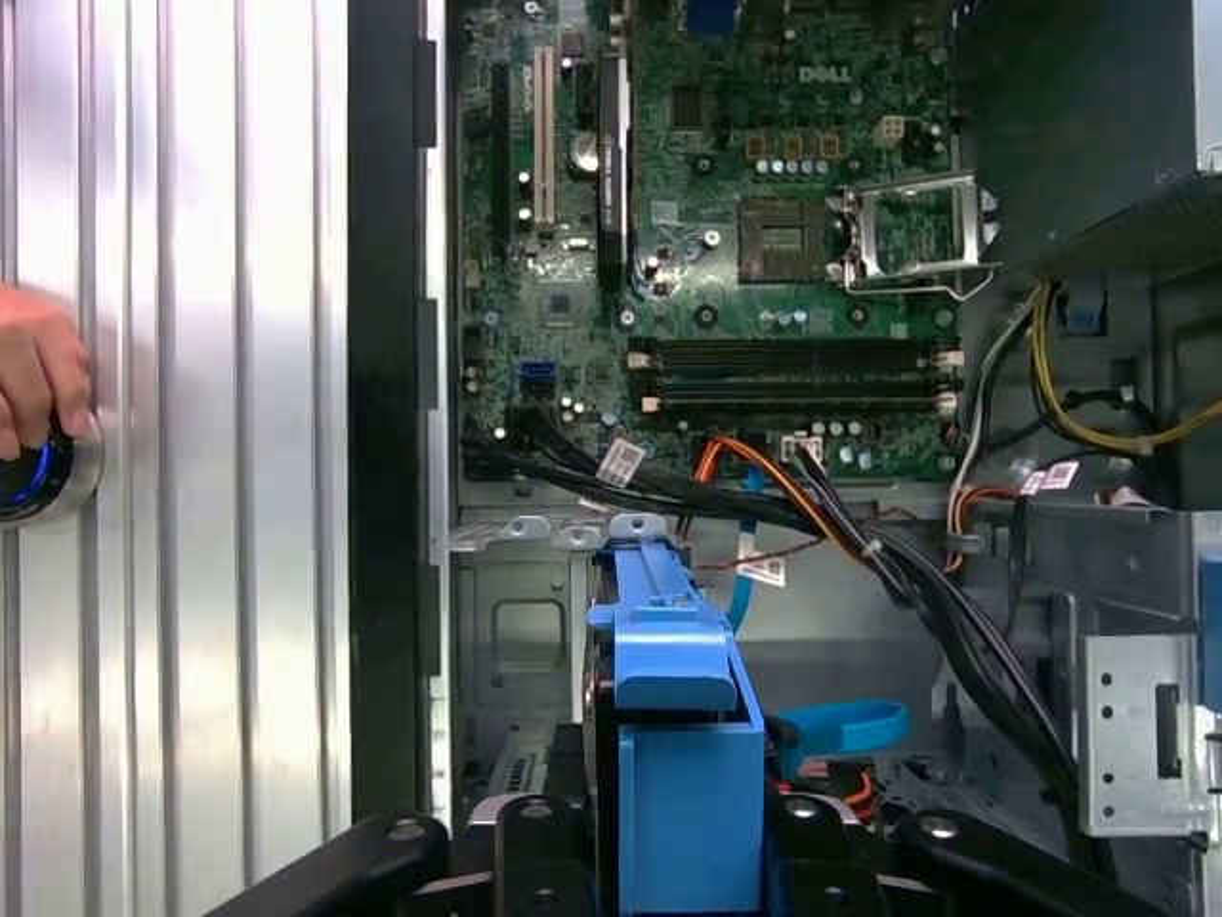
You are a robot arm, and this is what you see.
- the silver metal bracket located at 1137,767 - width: 3.4 cm
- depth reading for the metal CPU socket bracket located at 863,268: 37.0 cm
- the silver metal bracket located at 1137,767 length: 6.1 cm
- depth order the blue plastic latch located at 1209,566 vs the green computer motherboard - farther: the green computer motherboard
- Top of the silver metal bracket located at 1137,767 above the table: 16.1 cm
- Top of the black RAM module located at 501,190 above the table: 2.5 cm
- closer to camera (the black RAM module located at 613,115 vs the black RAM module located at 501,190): the black RAM module located at 613,115
